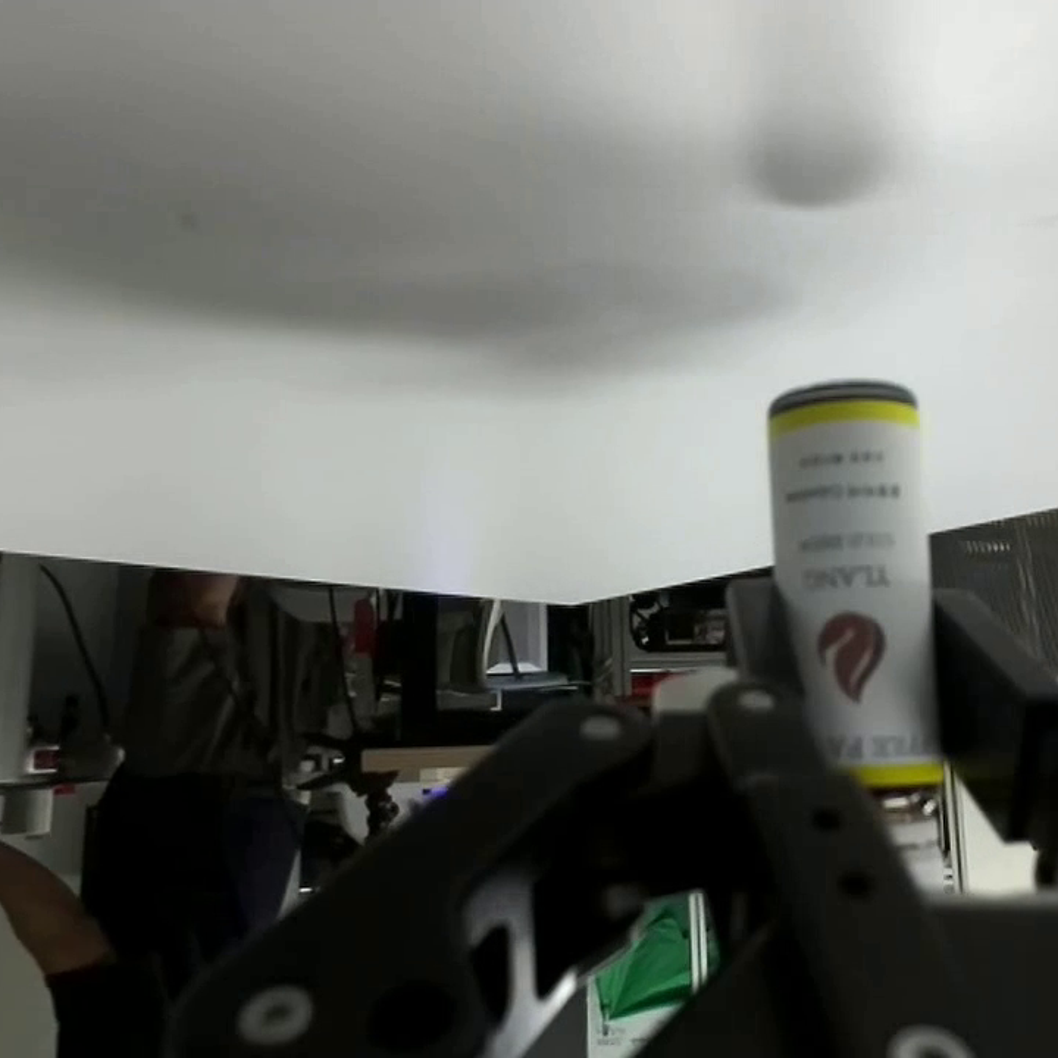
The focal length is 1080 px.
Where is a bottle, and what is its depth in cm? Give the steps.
Pixel: (853, 589)
Endpoints: (777, 593), (928, 583)
Size in the image = sqrt((928 - 777)^2 + (593 - 583)^2) = 151 px
Real size: about 2.2 cm
Depth = focal length * real size / size in the image = 1080 * 2.2 / 151 = 15.7 cm
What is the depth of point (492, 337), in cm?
20.2
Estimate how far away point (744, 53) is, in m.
0.12
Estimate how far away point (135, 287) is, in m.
0.18
